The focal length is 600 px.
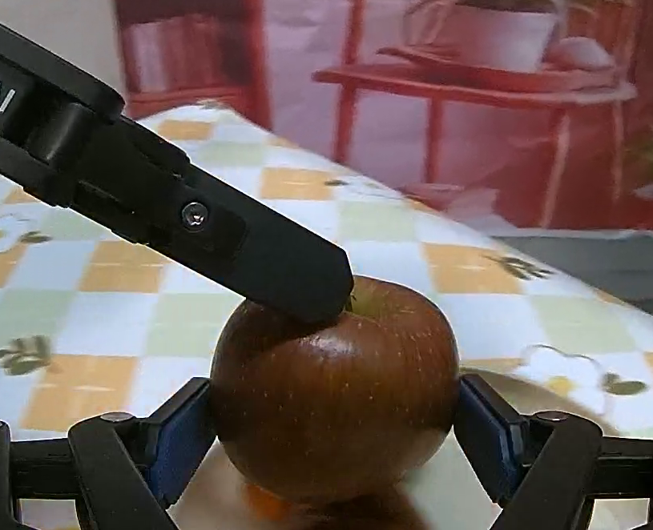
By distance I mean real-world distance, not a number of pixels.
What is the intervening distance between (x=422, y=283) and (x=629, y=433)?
0.151 m

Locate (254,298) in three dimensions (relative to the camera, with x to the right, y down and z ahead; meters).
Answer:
(-0.014, 0.007, 0.120)

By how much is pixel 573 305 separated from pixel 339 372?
0.874 feet

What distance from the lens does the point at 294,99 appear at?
799 mm

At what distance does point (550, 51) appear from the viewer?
73.7 cm

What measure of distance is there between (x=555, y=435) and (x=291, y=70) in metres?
0.749

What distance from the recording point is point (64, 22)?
1.029 metres

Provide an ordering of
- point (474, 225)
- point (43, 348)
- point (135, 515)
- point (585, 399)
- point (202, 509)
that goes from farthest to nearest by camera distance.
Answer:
point (474, 225), point (43, 348), point (585, 399), point (202, 509), point (135, 515)

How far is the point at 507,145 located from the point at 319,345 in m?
0.775

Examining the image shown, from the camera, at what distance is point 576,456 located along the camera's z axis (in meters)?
0.082

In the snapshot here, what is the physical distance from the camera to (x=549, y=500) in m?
0.070

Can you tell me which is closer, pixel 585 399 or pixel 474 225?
pixel 585 399

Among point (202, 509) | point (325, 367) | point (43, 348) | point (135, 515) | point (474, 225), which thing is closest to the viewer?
point (135, 515)

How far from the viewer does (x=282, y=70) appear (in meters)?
0.774

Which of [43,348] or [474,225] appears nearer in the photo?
[43,348]

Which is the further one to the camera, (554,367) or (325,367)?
(554,367)

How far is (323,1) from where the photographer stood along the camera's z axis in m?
0.719

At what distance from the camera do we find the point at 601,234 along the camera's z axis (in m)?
0.906

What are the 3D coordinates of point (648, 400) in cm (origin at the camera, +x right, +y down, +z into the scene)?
(16.5, 7.1, 27.1)

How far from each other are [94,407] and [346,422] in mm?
202

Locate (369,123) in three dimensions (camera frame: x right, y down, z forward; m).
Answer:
(0.060, -0.198, 0.823)

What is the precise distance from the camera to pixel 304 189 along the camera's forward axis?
45.0 centimetres

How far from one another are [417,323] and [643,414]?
0.203 metres
